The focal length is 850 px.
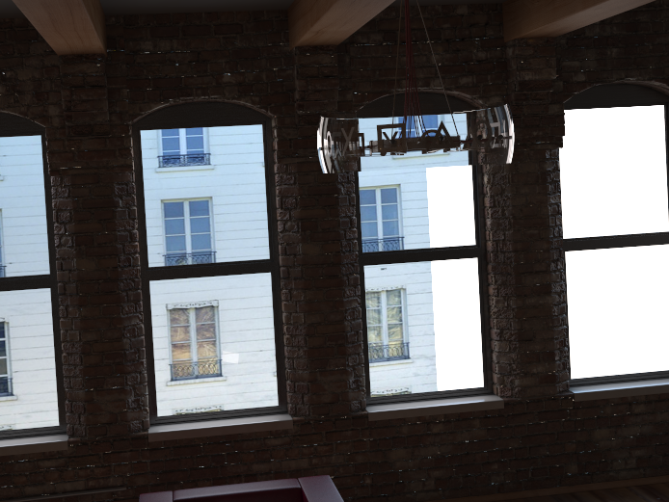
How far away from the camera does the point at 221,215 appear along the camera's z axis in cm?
574

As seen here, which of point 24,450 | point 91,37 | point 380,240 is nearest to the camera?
point 91,37

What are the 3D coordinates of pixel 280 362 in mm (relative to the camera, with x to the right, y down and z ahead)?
(-374, 760, 5865)

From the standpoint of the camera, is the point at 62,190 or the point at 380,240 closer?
the point at 62,190

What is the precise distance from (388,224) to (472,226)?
1.99ft

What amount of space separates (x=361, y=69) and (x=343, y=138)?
2.44 metres

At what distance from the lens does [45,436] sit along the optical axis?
555 centimetres

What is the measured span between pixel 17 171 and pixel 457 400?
336cm

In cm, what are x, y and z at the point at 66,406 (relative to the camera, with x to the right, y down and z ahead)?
(-174, 101, 552)

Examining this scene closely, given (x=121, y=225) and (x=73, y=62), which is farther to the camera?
(x=121, y=225)

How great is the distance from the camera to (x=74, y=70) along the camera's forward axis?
5079mm

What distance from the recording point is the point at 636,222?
6344 millimetres

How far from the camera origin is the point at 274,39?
18.0ft

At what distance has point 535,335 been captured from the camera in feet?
19.8

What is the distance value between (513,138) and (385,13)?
246 cm

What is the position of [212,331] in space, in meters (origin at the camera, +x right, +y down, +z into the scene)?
(-0.83, 0.55, 5.77)

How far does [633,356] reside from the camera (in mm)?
6394

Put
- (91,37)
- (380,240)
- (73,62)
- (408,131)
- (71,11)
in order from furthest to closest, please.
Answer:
(380,240) > (73,62) > (91,37) > (71,11) > (408,131)

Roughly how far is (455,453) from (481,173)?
1933 millimetres

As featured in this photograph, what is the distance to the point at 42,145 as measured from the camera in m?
5.46

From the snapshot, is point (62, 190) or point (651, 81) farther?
point (651, 81)

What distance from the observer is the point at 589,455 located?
244 inches

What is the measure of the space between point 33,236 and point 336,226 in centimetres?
201
